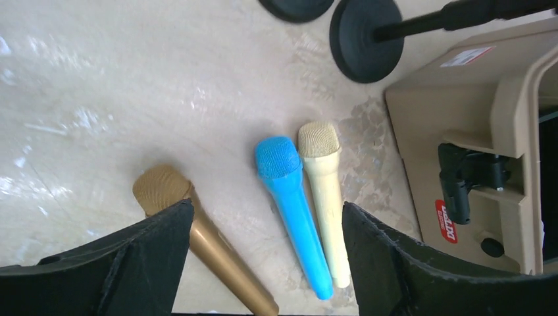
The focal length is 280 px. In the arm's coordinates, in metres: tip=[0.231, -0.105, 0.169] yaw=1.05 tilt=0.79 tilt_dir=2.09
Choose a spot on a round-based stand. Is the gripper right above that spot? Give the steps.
Round-based stand: pixel (366, 58)
Spot straight below the gripper: (203, 157)
Offset right in the picture ≈ 0.194 m
Offset up in the picture ≈ 0.110 m
Picture right, in the arm's axes = (cos(yaw), sin(yaw)) = (cos(1.05), sin(1.05)) = (0.498, 0.867)
Picture up, in the arm's axes = (-sin(yaw), cos(yaw)) = (-0.867, 0.498)
Move = offset right × picture right + offset up × picture up = 0.194 × (0.498, 0.867) + 0.110 × (-0.867, 0.498) = (0.001, 0.223) m
New position = tip + move = (0.231, -0.105) + (0.001, 0.223) = (0.232, 0.118) m
Distance to move = √(0.001² + 0.223²) = 0.223 m
Lined up (within 0.02 m)? 0.223 ≥ 0.02, so no
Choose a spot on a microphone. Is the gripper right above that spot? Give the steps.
Microphone: pixel (278, 159)
Spot straight below the gripper: (203, 157)
Offset right in the picture ≈ 0.066 m
Offset up in the picture ≈ 0.000 m
Picture right, in the arm's axes = (cos(yaw), sin(yaw)) = (cos(1.05), sin(1.05)) = (0.498, 0.867)
Picture up, in the arm's axes = (-sin(yaw), cos(yaw)) = (-0.867, 0.498)
Move = offset right × picture right + offset up × picture up = 0.066 × (0.498, 0.867) + 0.000 × (-0.867, 0.498) = (0.033, 0.057) m
New position = tip + move = (0.231, -0.105) + (0.033, 0.057) = (0.264, -0.048) m
Distance to move = √(0.033² + 0.057²) = 0.066 m
Lined up (within 0.02 m)? 0.066 ≥ 0.02, so no
